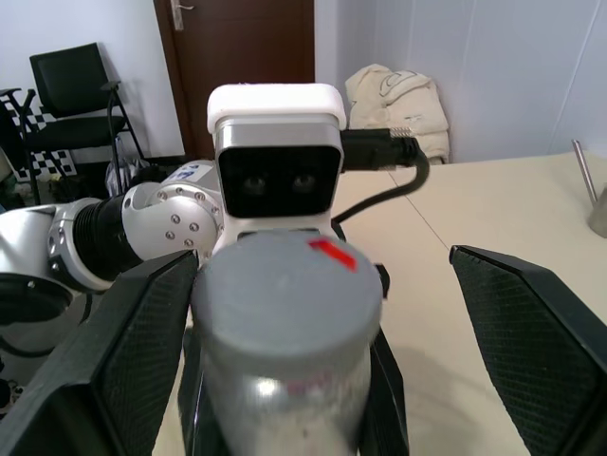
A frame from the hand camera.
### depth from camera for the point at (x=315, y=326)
That's 7.3 cm.

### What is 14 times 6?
84

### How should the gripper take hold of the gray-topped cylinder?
Close the fingers gently and evenly around its sides, keeping it upright.

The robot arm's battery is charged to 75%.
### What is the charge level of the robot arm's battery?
75%

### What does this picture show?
A blurry, gray-topped cylindrical object with a red mark stands between dark gripper fingers, with a white and silver robot arm behind it in a room.

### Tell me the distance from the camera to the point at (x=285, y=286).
It's roughly 8.2 cm from the lens.

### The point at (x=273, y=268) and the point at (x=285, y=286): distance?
Looks like 0.8 cm.

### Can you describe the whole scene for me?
A robot arm with a camera-like device on its end reaches over a pale table, close to a cylinder with a gray top. A cream-colored bundle and part of a metal object are also on the table. Behind them are a dark chair, a brown door and light-colored walls.

